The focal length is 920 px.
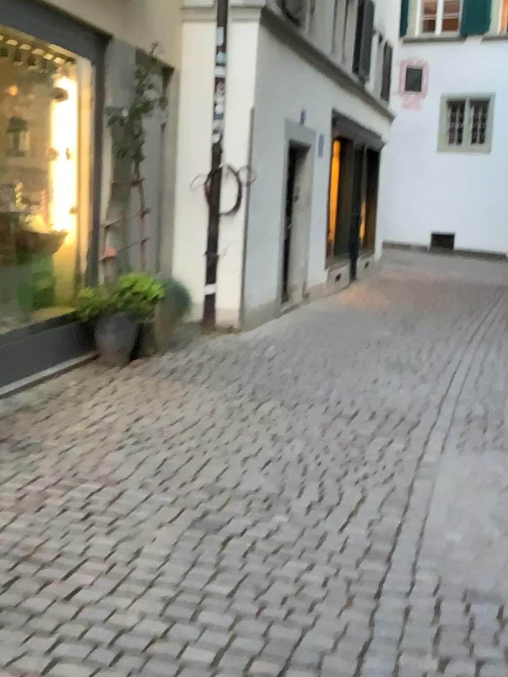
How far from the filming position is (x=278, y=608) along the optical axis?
9.54 ft

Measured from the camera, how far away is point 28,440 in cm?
448

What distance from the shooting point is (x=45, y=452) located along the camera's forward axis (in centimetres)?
429

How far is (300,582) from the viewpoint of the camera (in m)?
3.10

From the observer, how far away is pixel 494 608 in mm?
2954

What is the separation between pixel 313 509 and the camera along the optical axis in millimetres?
3777

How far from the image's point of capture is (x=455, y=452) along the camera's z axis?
15.2 feet

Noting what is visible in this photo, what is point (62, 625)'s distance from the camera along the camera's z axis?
8.88 ft

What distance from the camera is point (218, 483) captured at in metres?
4.01
